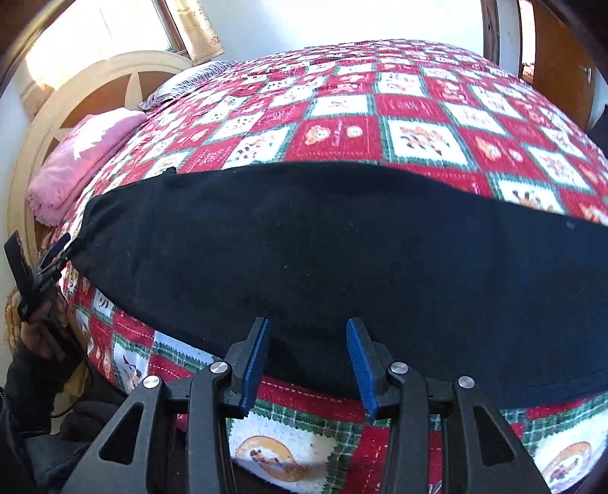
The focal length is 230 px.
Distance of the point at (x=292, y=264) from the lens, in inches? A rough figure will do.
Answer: The depth is 6 in.
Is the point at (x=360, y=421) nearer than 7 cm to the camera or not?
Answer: no
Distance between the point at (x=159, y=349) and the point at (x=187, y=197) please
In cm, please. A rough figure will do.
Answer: Straight line: 14 cm.
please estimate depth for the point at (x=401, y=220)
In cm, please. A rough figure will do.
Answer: The point at (x=401, y=220) sits about 13 cm away.
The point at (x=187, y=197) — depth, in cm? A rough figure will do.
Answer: It's about 20 cm away.
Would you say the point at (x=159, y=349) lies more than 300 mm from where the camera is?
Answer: no
